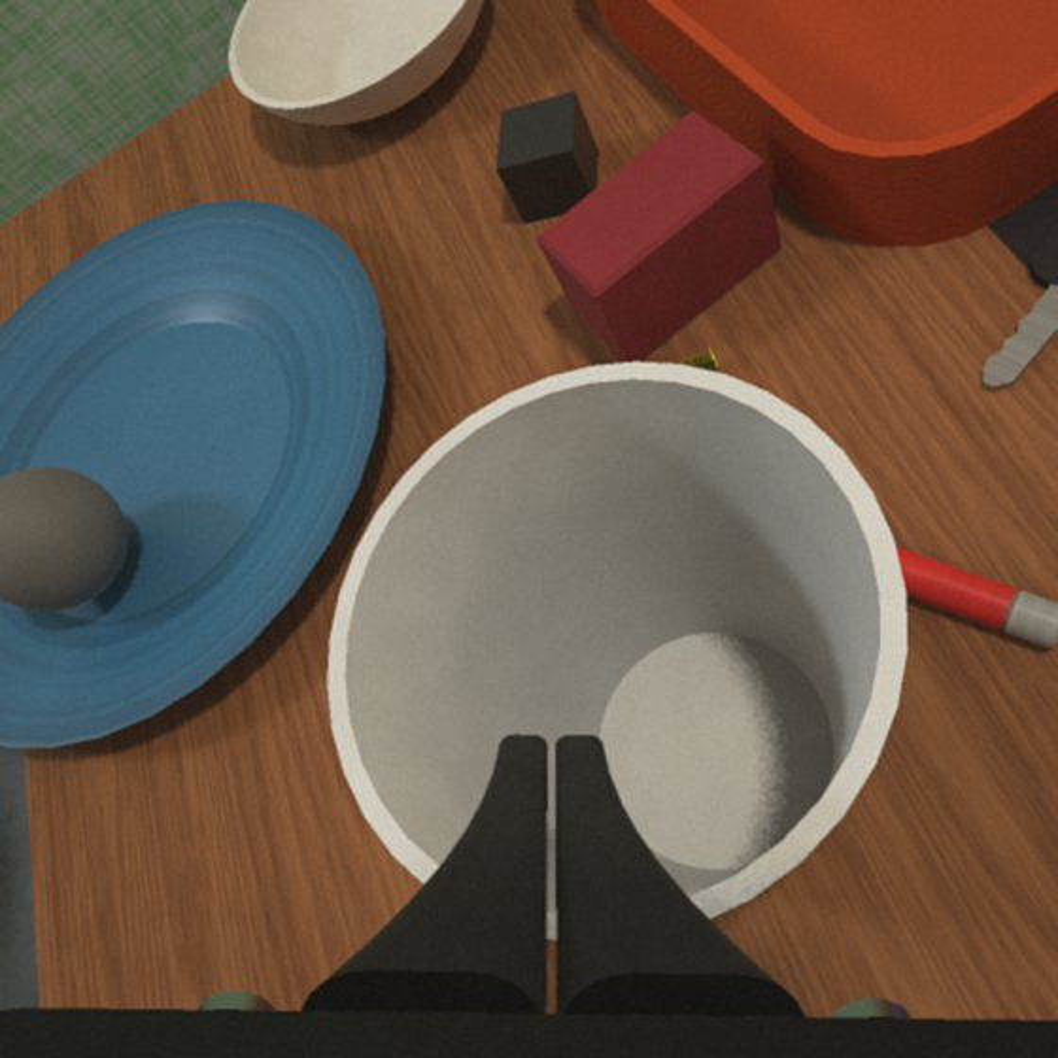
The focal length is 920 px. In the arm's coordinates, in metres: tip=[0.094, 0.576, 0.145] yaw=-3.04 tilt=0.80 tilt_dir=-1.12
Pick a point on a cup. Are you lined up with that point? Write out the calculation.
Cup: pixel (626, 622)
Going straight down, the gripper lands at: (716, 845)
Offset right in the picture: about -0.014 m
Offset up in the picture: about 0.045 m
Picture right, in the arm's axes = (cos(yaw), sin(yaw)) = (cos(-3.04), sin(-3.04)) = (-0.995, -0.101)
Picture up, in the arm's axes = (-sin(yaw), cos(yaw)) = (0.101, -0.995)
Move = offset right * picture right + offset up * picture up = -0.014 * (-0.995, -0.101) + 0.045 * (0.101, -0.995) = (0.018, -0.043) m
Target = tip + move = (0.094, 0.576) + (0.018, -0.043) = (0.112, 0.533) m
Length of the move = sqrt(0.018^2 + (-0.043)^2) = 0.047 m
Lined up (within 0.02 m)? 0.047 >= 0.02, so no
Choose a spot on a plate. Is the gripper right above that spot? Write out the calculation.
Plate: pixel (193, 443)
Going straight down, the gripper lands at: (716, 845)
Offset right in the picture: about -0.161 m
Offset up in the picture: about 0.130 m
Picture right, in the arm's axes = (cos(yaw), sin(yaw)) = (cos(-3.04), sin(-3.04)) = (-0.995, -0.101)
Picture up, in the arm's axes = (-sin(yaw), cos(yaw)) = (0.101, -0.995)
Move = offset right * picture right + offset up * picture up = -0.161 * (-0.995, -0.101) + 0.130 * (0.101, -0.995) = (0.173, -0.113) m
Target = tip + move = (0.094, 0.576) + (0.173, -0.113) = (0.267, 0.463) m
Length of the move = sqrt(0.173^2 + (-0.113)^2) = 0.207 m
Lined up (within 0.02 m)? 0.207 >= 0.02, so no
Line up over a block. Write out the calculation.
Block: pixel (664, 237)
Going straight down, the gripper lands at: (716, 845)
Offset right in the picture: about 0.004 m
Offset up in the picture: about 0.138 m
Picture right, in the arm's axes = (cos(yaw), sin(yaw)) = (cos(-3.04), sin(-3.04)) = (-0.995, -0.101)
Picture up, in the arm's axes = (-sin(yaw), cos(yaw)) = (0.101, -0.995)
Move = offset right * picture right + offset up * picture up = 0.004 * (-0.995, -0.101) + 0.138 * (0.101, -0.995) = (0.010, -0.138) m
Target = tip + move = (0.094, 0.576) + (0.010, -0.138) = (0.104, 0.438) m
Length of the move = sqrt(0.010^2 + (-0.138)^2) = 0.138 m
Lined up before the move (within 0.02 m)? 0.138 >= 0.02, so no
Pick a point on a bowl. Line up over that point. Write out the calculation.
Bowl: pixel (344, 53)
Going straight down, the gripper lands at: (716, 845)
Offset right in the picture: about -0.122 m
Offset up in the picture: about 0.296 m
Picture right, in the arm's axes = (cos(yaw), sin(yaw)) = (cos(-3.04), sin(-3.04)) = (-0.995, -0.101)
Picture up, in the arm's axes = (-sin(yaw), cos(yaw)) = (0.101, -0.995)
Move = offset right * picture right + offset up * picture up = -0.122 * (-0.995, -0.101) + 0.296 * (0.101, -0.995) = (0.151, -0.282) m
Target = tip + move = (0.094, 0.576) + (0.151, -0.282) = (0.245, 0.294) m
Length of the move = sqrt(0.151^2 + (-0.282)^2) = 0.320 m
Lined up before the move (within 0.02 m)? 0.320 >= 0.02, so no
